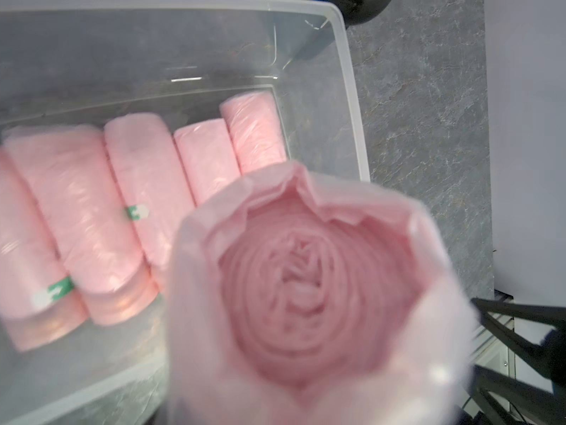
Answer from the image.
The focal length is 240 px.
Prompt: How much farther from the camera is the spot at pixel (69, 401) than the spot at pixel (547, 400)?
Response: 7.6 cm

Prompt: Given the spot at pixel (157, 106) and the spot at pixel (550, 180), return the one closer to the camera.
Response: the spot at pixel (157, 106)

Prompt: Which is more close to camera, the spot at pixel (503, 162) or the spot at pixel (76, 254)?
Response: the spot at pixel (76, 254)

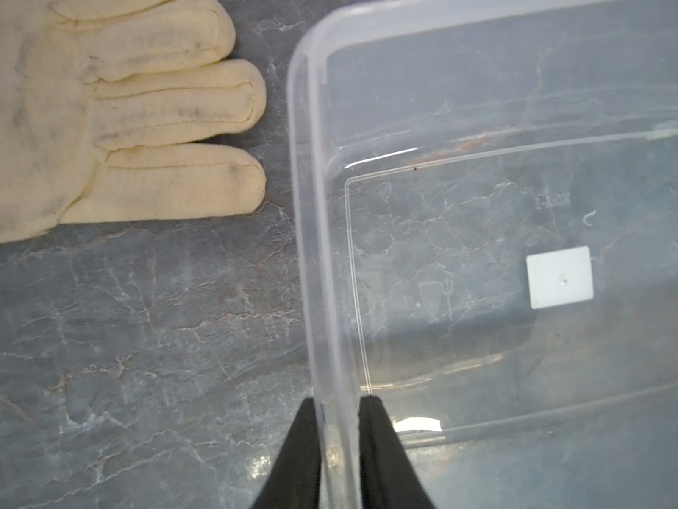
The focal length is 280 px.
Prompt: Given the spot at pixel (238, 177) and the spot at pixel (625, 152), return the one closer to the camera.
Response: the spot at pixel (238, 177)

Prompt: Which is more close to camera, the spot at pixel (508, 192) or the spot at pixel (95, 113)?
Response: the spot at pixel (95, 113)

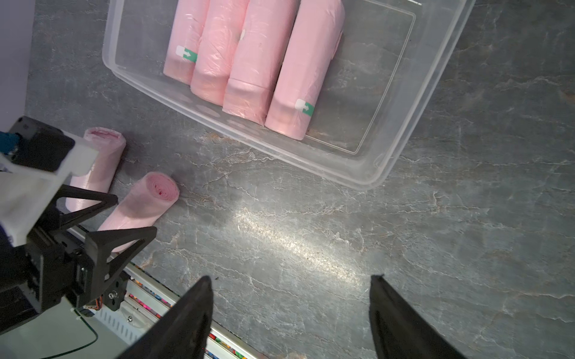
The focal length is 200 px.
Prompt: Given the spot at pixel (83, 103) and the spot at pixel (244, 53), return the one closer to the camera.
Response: the spot at pixel (244, 53)

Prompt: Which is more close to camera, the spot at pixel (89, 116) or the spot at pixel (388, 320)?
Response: the spot at pixel (388, 320)

